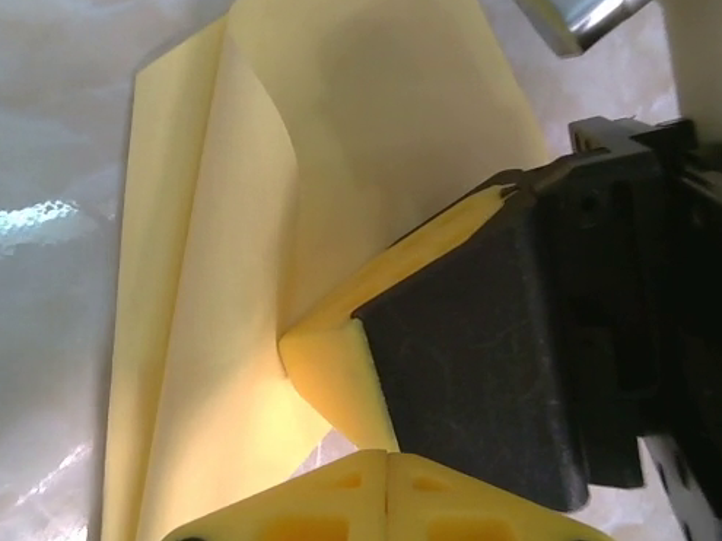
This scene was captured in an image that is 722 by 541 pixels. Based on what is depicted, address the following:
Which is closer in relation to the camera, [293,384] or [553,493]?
[553,493]

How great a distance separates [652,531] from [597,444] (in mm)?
242

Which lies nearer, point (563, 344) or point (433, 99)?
point (563, 344)

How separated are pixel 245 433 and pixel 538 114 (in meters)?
0.143

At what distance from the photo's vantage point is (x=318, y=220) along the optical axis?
0.143 metres

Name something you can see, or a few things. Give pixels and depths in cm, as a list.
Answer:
- paper (203, 282): 12.6 cm

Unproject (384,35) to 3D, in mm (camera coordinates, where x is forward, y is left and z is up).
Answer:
(152, -6, 62)

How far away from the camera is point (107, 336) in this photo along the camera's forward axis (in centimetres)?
11.4

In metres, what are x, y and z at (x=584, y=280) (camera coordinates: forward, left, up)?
(0.095, -0.038, -0.002)

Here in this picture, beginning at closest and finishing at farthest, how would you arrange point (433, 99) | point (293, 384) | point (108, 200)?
point (108, 200) < point (293, 384) < point (433, 99)

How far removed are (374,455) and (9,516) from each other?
0.232 feet

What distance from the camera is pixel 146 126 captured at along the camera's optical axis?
0.378 ft

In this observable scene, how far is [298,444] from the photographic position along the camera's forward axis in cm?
14.5

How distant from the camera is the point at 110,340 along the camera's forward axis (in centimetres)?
11.5

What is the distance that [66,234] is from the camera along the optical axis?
10.8 cm

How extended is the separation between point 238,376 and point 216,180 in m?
0.045

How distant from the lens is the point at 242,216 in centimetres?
13.0

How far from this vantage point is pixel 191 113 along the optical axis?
12.1 cm
